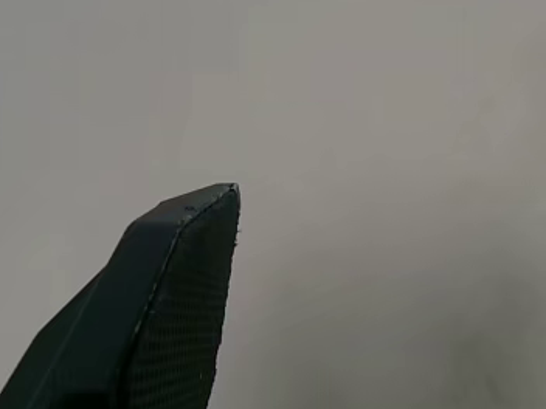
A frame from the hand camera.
Not the pixel distance, the real one: how far is pixel (x=154, y=386) from pixel (x=540, y=135)? Give it in millimetres. Just the number.
Answer: 152
How far is pixel (x=540, y=135) from where the picture was taken? Give it in millimetres. Just the number.
Answer: 180
Please report the distance between the lens and pixel (x=230, y=257). Give it in millimetres. Just the number.
Answer: 101
Depth estimate for pixel (x=168, y=285), please. Give it in millimetres. Just the number.
Answer: 72
In three-dimensional space, how far apart are pixel (x=55, y=395) and pixel (x=168, y=285)? Give it in millimetres. Just the number.
Answer: 16
Depth to pixel (x=154, y=386), please. Give it in millimetres. Just the number.
Answer: 69
